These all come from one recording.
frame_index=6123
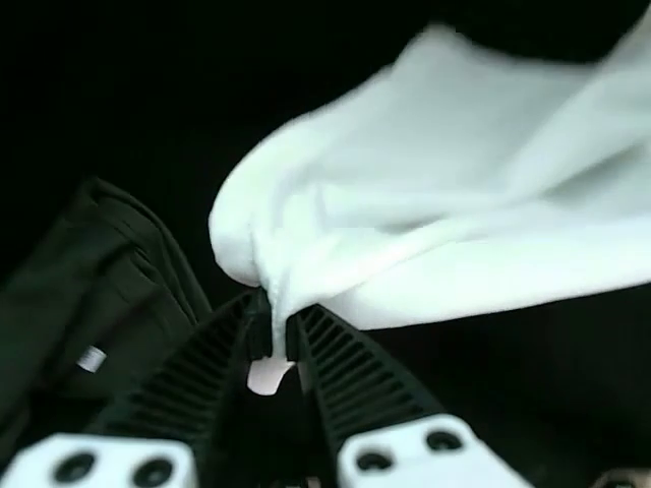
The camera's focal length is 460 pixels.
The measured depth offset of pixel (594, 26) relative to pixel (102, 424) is 18.4 cm.
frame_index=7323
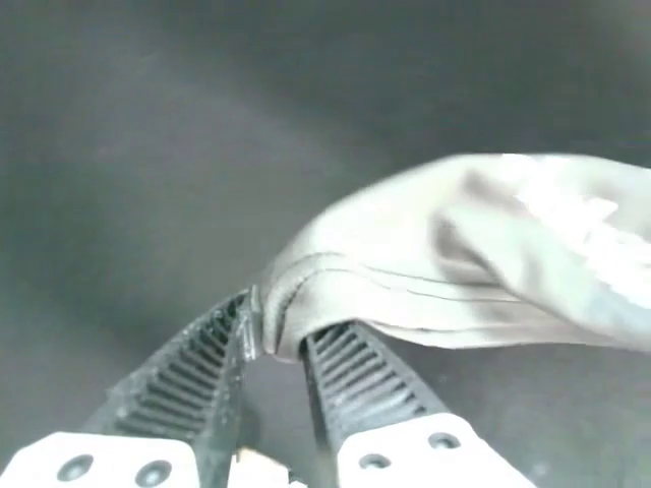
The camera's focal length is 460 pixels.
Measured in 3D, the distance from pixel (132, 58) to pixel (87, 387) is 22.7 cm.
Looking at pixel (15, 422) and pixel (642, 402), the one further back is pixel (15, 422).
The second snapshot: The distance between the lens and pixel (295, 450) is 30.1 cm.
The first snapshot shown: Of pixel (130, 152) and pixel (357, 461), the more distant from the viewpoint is pixel (130, 152).
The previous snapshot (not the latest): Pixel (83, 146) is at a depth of 30.5 cm.
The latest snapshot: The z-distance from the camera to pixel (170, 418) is 8.3 cm.
